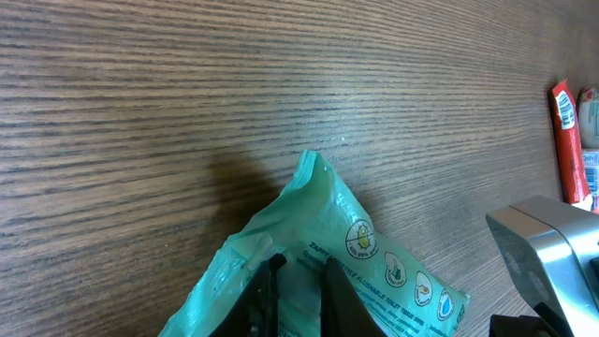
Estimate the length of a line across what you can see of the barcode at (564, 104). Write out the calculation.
Physical size ≈ 3.4 cm
Edges: (562, 91), (569, 127)
Apparent size = √((569 - 562)² + (127 - 91)²) = 37 px
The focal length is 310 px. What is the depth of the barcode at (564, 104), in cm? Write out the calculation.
Depth = focal length · physical size / apparent size = 310 · 3.4 / 37 = 28.5 cm
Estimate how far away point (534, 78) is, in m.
0.247
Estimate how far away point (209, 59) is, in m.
0.097
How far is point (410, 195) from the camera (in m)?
0.160
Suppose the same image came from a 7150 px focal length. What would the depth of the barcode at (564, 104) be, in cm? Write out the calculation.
Depth = focal length · physical size / apparent size = 7150 · 3.4 / 37 = 657.0 cm
